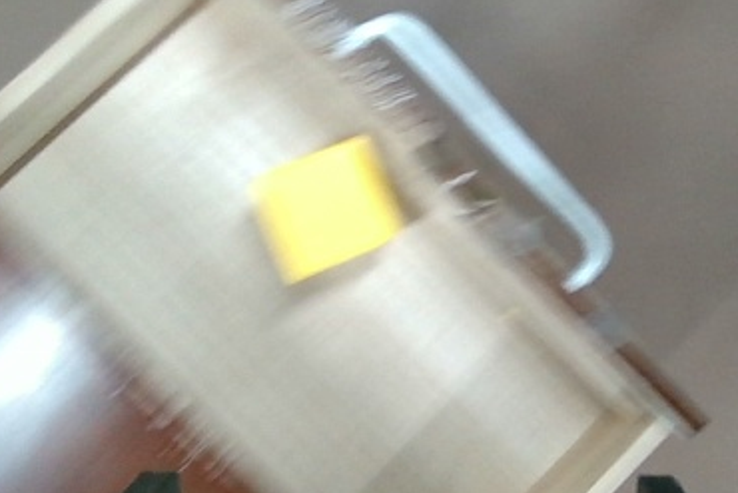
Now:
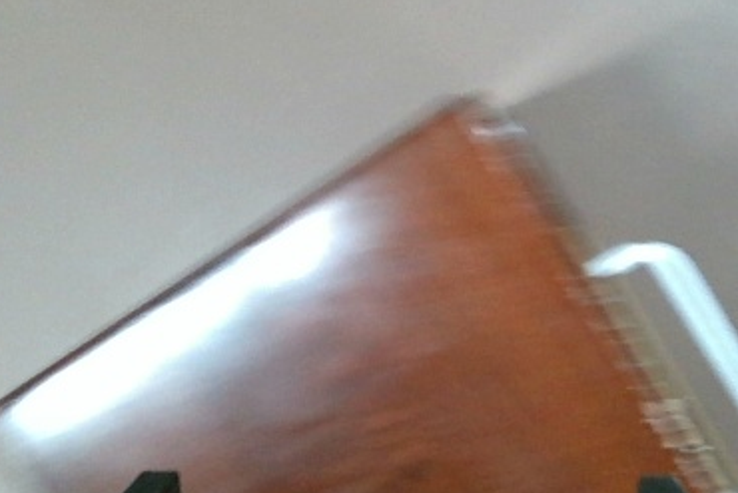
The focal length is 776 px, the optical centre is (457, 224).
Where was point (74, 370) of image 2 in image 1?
out of view
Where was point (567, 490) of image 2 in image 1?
out of view
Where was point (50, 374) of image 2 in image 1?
out of view
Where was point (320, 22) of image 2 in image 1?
out of view
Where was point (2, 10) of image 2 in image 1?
out of view
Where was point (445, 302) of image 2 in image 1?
out of view
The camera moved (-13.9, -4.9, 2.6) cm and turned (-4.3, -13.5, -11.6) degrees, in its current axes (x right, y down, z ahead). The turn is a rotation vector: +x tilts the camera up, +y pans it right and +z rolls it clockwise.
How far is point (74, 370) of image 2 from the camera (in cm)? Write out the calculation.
Match in image 1: out of view, so can't triangulate
Estimated depth ~ 33.1 cm
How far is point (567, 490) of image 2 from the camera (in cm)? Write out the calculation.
Match in image 1: out of view, so can't triangulate
Estimated depth ~ 30.5 cm
